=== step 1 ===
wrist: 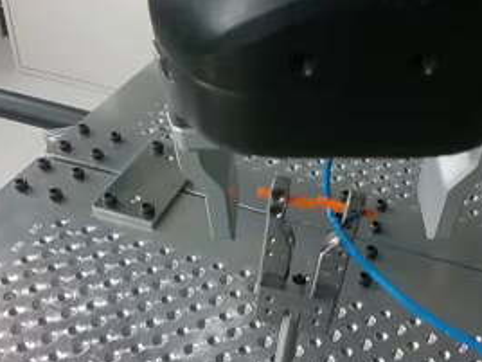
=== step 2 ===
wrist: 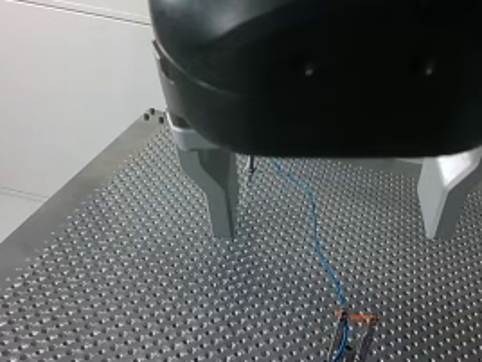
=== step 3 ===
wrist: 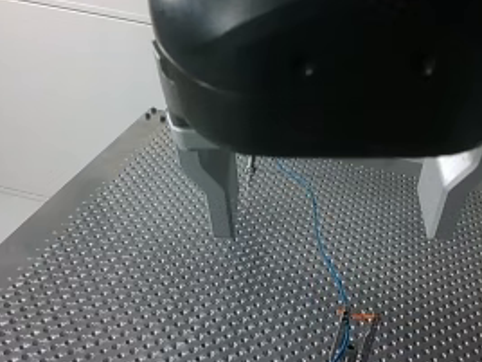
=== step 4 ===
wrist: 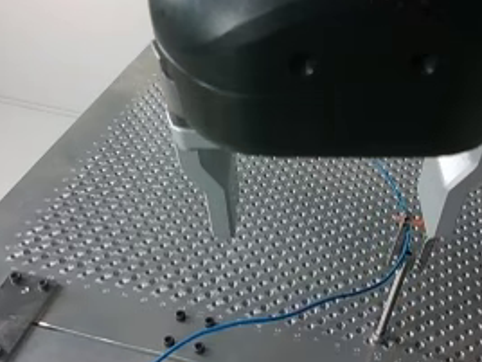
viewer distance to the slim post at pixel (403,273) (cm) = 47.1
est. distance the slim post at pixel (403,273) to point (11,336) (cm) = 36.3
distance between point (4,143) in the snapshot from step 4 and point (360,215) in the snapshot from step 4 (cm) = 151.9
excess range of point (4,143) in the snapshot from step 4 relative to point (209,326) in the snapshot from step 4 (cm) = 133.6
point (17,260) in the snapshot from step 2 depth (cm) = 71.6
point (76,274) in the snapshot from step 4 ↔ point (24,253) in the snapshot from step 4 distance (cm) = 6.6
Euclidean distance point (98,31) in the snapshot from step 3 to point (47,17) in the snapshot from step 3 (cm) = 15.2
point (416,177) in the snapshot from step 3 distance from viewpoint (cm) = 99.0
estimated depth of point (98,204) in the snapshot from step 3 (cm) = 83.3
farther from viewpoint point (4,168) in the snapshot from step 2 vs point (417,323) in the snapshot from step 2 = point (4,168) in the snapshot from step 2
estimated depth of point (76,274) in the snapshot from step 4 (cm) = 58.4
